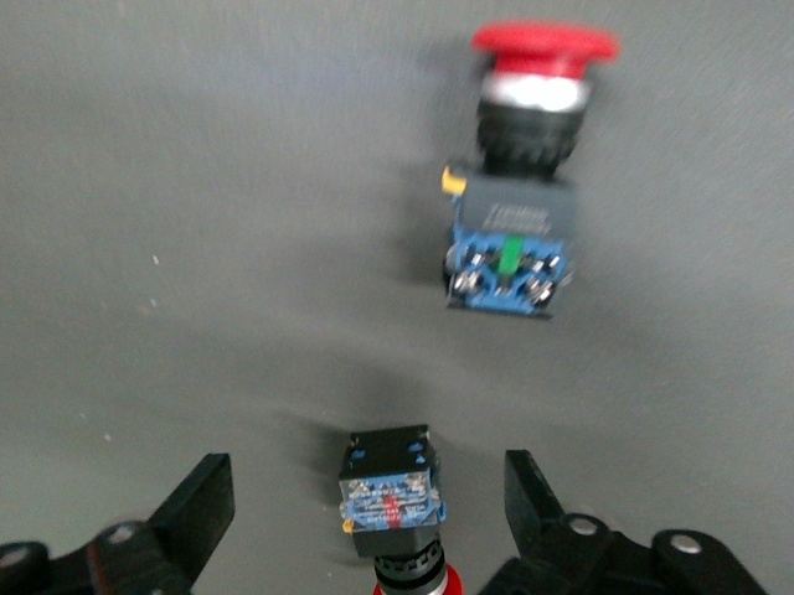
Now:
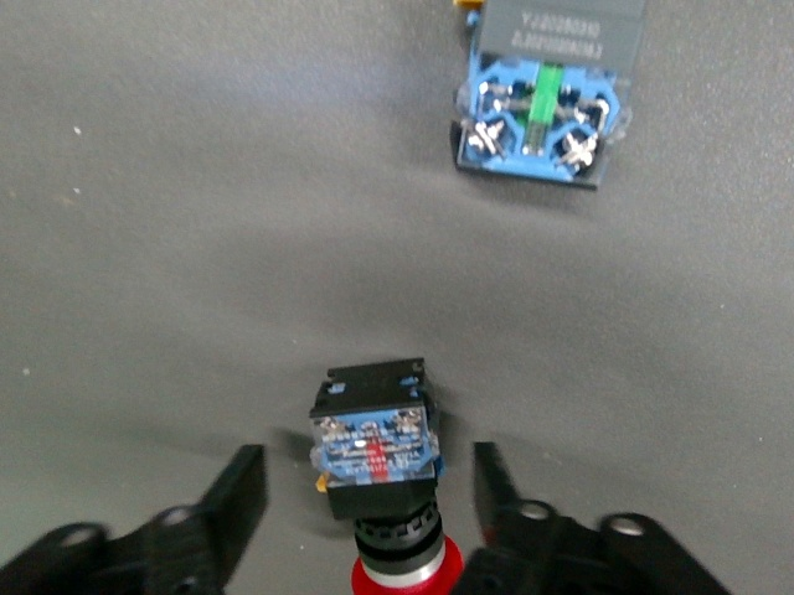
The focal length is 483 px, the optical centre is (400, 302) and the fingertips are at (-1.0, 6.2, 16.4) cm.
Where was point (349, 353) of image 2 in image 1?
[367, 422]
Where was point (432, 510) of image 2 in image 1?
[436, 547]
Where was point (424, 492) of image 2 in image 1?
[430, 534]
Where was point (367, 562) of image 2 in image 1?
[385, 589]
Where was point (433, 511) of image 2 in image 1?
[437, 547]
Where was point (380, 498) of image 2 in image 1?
[394, 540]
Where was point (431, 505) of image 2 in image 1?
[435, 543]
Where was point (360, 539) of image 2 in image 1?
[379, 571]
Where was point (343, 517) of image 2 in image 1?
[365, 555]
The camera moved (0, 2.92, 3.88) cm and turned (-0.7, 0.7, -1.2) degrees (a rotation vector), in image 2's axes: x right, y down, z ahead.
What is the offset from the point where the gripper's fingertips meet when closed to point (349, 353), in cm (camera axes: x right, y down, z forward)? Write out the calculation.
In image 1: (367, 422)
Lens distortion: small
With the camera's turn undone = (367, 422) rotated by (0.7, -0.7, 1.2) degrees = (359, 415)
Parallax in y = 415 - 353 = 62 px
Pixels from centre = 415 - 302 = 113 px
Depth = (focal length · move down - pixels from centre · move ahead) / parallax = (483 · 2.92 - 113 · 3.88) / 62 = (1410.36 - 438.44) / 62 = 971.92 / 62 = 15.7 cm
Right of the camera = (x - centre x) · depth / focal length = (349 - 400) · 15.7 / 483 = -1.7 cm
Down from the camera = (y - centre y) · depth / focal length = (353 - 302) · 15.7 / 483 = 1.7 cm
Offset = (right, down, depth) - fingertips = (-1.7, 1.7, 15.7) - (-1.0, 6.2, 16.4) = (-0.7, -4.5, -0.7) cm
If I closed now, would that point be between the fingertips? no
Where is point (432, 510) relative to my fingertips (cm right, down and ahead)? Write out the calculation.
In image 1: (436, 547)
Lens distortion: small
With the camera's turn undone = (436, 547) rotated by (0.7, -0.7, 1.2) degrees = (425, 540)
Parallax in y = 540 - 510 = 30 px
Pixels from centre = 540 - 302 = 238 px
Depth = (focal length · move down - pixels from centre · move ahead) / parallax = (483 · 2.92 - 238 · 3.88) / 30 = (1410.36 - 923.44) / 30 = 486.92 / 30 = 16.2 cm
Right of the camera = (x - centre x) · depth / focal length = (432 - 400) · 16.2 / 483 = 1.1 cm
Down from the camera = (y - centre y) · depth / focal length = (510 - 302) · 16.2 / 483 = 7.0 cm
Offset = (right, down, depth) - fingertips = (1.1, 7.0, 16.2) - (-1.0, 6.2, 16.4) = (2.1, 0.8, -0.2) cm
If I closed now, would that point be between the fingertips? maybe
